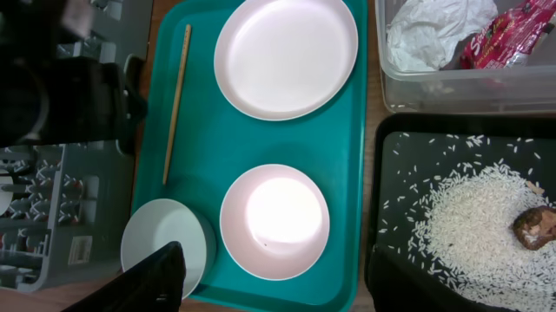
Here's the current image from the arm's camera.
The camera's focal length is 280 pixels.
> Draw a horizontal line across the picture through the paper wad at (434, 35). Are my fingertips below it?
Yes.
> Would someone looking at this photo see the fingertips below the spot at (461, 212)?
Yes.
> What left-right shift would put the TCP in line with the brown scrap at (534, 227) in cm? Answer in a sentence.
The lateral shift required before the jaws line up with the brown scrap at (534, 227) is 23.1 centimetres to the right.
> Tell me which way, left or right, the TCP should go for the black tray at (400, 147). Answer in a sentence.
For alignment with the black tray at (400, 147), the direction of travel is right.
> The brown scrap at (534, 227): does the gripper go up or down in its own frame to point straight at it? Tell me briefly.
Shift down.
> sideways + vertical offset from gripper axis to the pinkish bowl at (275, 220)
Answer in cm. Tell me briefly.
Shift 0.1 centimetres to the left and 13.8 centimetres down.
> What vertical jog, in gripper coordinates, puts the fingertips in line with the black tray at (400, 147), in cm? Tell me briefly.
Shift 5.2 centimetres down.
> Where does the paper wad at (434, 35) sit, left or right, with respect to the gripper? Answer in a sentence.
Relative to the end effector, the paper wad at (434, 35) falls on the right.
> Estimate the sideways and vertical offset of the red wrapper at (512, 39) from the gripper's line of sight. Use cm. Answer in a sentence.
In the plane normal to the approach direction, the tool must move to align with the red wrapper at (512, 39) by 23.7 centimetres to the right and 6.0 centimetres up.
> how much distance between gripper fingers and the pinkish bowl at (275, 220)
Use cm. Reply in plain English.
Straight-line range from the fingertips to the pinkish bowl at (275, 220): 24.3 centimetres.
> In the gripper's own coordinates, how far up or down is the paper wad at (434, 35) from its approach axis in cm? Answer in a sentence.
The tool-frame vertical offset from the gripper line to the paper wad at (434, 35) comes out to 6.3 centimetres up.
